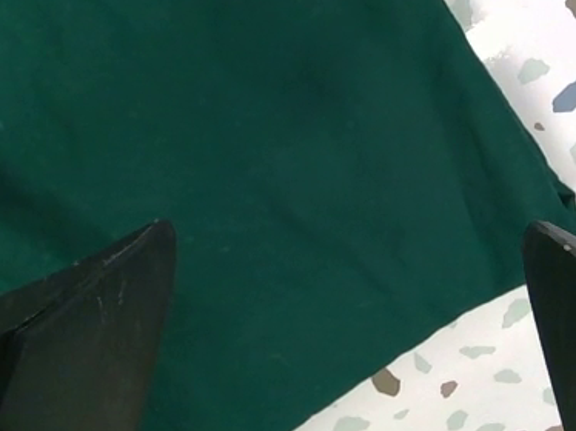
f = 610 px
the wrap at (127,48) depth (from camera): 9.1 inches.
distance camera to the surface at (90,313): 4.3 inches.
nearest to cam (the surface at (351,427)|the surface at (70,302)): The surface at (70,302).
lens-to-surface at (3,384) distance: 3.3 inches.
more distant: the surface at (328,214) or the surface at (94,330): The surface at (328,214).
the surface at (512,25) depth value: 9.2 inches.
